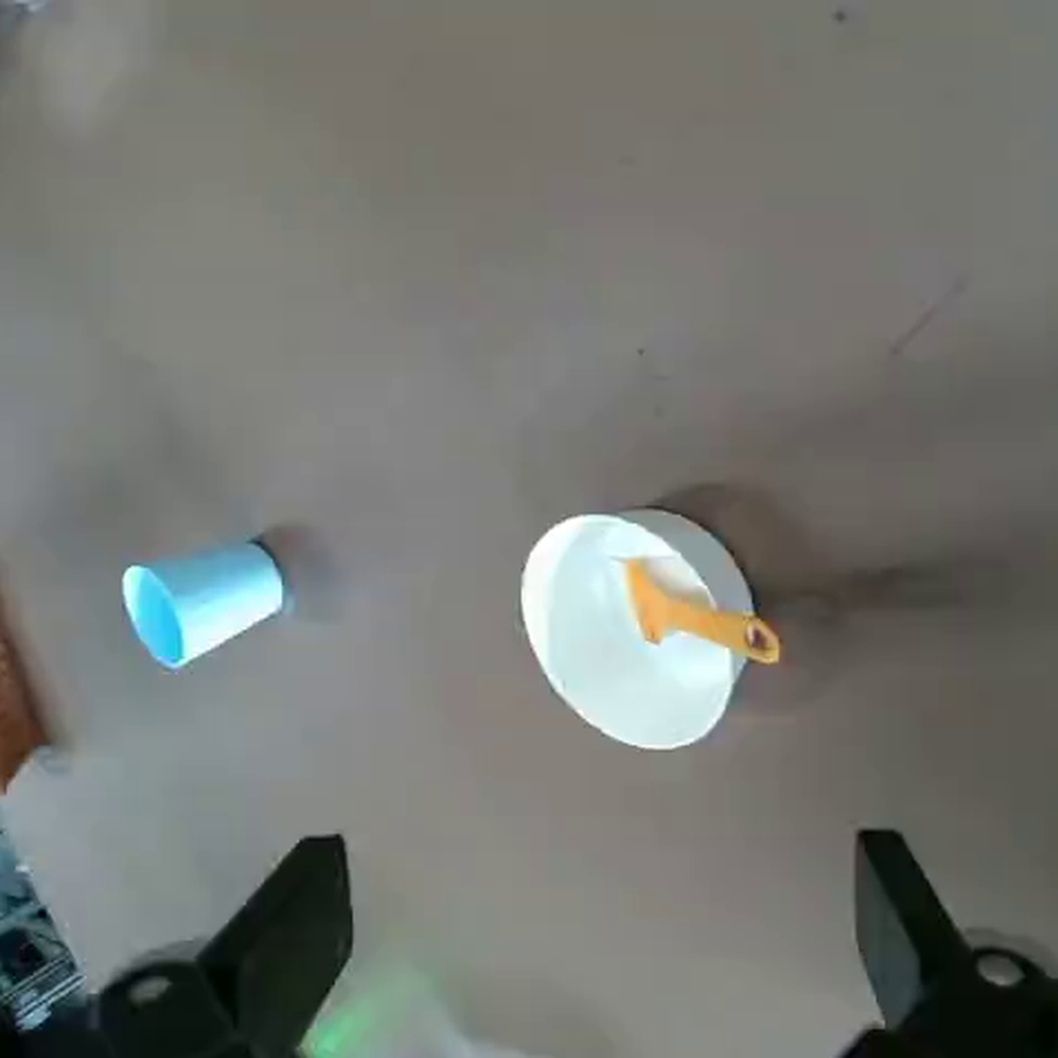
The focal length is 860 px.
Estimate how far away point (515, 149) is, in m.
0.402
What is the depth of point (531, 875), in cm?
59.5
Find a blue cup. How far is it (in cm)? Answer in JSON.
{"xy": [198, 599], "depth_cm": 57.6}
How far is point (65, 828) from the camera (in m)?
1.183
